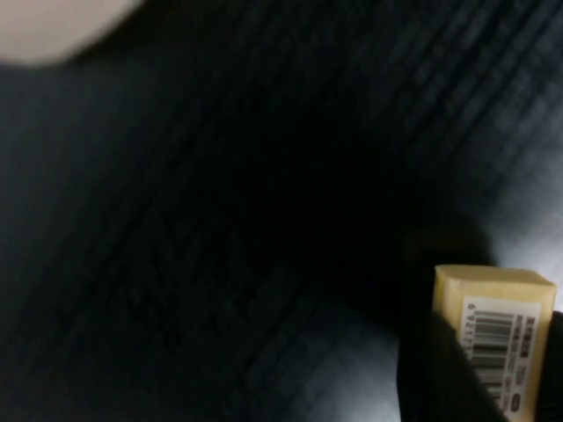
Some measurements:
From the lens, the point at <94, 178> is about 13 centimeters away.
From the camera's viewpoint, the farther of the point at <520, 338> and the point at <514, 42> is the point at <514, 42>.
Along the camera's viewing axis, the point at <256, 245> is 14 centimeters out.
In the real scene, the point at <201, 17> and the point at <520, 338> are separated by 10 centimeters, point to point.
The point at <201, 17> is at a depth of 12 centimeters.
From the point at <94, 178> to the point at <411, 144> it is 8 centimeters.
